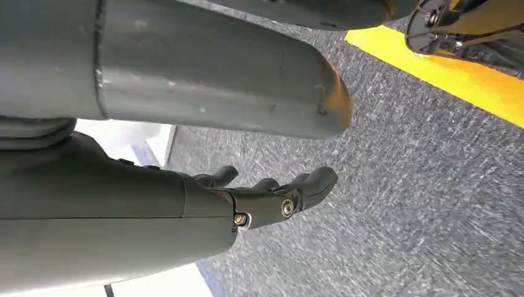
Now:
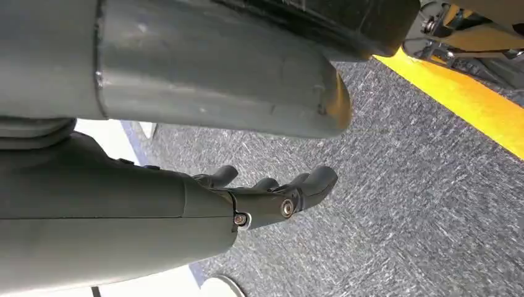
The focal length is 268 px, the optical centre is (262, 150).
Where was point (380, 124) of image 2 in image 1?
[394, 125]
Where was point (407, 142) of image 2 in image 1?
[426, 139]
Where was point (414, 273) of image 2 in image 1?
[454, 280]
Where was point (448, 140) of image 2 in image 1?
[469, 132]
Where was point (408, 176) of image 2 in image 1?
[432, 175]
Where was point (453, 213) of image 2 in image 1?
[488, 210]
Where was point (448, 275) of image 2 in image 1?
[494, 279]
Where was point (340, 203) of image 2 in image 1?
[363, 211]
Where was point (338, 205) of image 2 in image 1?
[361, 214]
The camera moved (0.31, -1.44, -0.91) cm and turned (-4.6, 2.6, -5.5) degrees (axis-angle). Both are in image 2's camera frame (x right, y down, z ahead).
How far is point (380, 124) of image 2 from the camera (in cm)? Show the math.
In image 1: (394, 125)
Lens distortion: small
Without the rotation = (394, 125) rotated by (4.6, -2.6, 5.5) degrees = (383, 116)
Shift in y = 116 - 124 = -8 px, too small to triangulate
Depth ≈ 52.8 cm
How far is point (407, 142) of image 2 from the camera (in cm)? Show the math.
In image 1: (426, 139)
Lens distortion: small
Without the rotation = (426, 139) rotated by (4.6, -2.6, 5.5) degrees = (412, 133)
Shift in y = 133 - 142 = -9 px, too small to triangulate
Depth ≈ 49.6 cm
